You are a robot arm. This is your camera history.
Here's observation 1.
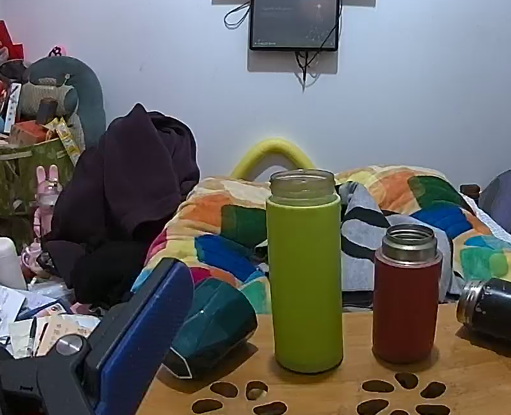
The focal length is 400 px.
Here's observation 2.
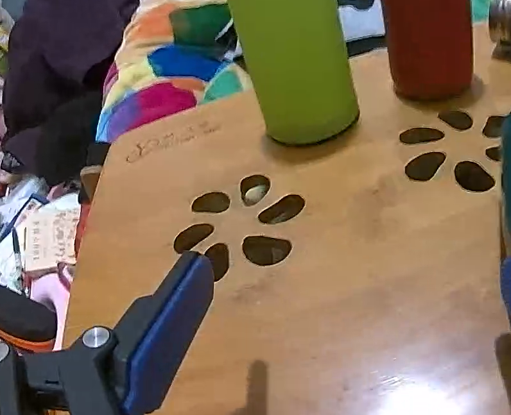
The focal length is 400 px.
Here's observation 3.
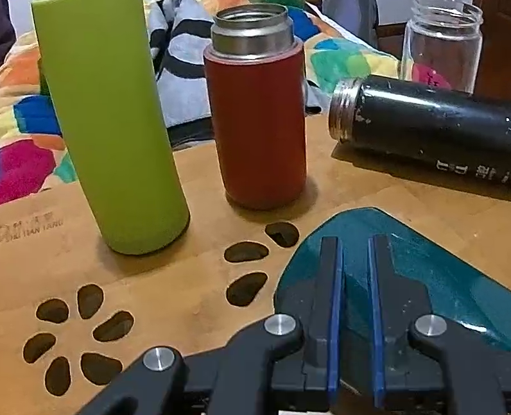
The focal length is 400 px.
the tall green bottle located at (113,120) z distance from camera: 19.7 cm
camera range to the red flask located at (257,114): 22.4 cm
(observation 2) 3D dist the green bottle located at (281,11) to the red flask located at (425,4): 8.6 cm
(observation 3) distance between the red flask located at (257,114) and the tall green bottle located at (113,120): 8.3 cm
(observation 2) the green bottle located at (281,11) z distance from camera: 19.2 cm
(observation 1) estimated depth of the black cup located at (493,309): 32.2 cm
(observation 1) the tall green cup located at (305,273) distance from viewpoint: 31.7 cm
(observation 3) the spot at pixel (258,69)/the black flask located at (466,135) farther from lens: the black flask located at (466,135)
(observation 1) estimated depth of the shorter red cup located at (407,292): 31.4 cm
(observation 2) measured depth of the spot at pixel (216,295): 19.0 cm
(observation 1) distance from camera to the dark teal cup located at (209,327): 34.0 cm
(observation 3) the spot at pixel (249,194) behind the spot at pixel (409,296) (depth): 17.2 cm
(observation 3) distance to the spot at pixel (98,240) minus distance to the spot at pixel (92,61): 9.4 cm
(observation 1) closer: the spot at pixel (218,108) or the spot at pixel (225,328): the spot at pixel (225,328)
